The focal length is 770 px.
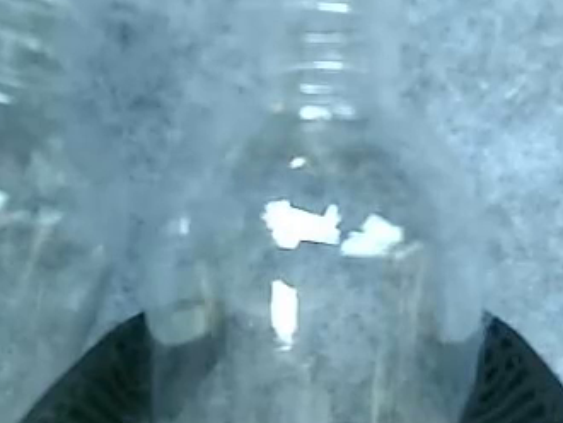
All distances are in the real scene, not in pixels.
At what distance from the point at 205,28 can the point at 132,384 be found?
48mm

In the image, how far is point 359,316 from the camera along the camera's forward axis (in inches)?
4.32

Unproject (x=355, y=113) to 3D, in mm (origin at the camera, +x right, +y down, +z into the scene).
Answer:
(10, -13, 100)

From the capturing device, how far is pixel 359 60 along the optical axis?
0.326 ft

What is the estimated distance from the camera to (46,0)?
0.346 feet

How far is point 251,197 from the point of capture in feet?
0.346

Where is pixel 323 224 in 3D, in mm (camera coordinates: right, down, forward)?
(6, 2, 105)

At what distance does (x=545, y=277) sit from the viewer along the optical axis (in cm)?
11.3

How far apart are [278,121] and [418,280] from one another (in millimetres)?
30

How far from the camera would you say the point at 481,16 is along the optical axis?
10.0 centimetres

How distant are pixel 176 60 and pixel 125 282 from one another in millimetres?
33

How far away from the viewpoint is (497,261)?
0.111m

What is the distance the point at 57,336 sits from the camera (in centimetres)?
11.7
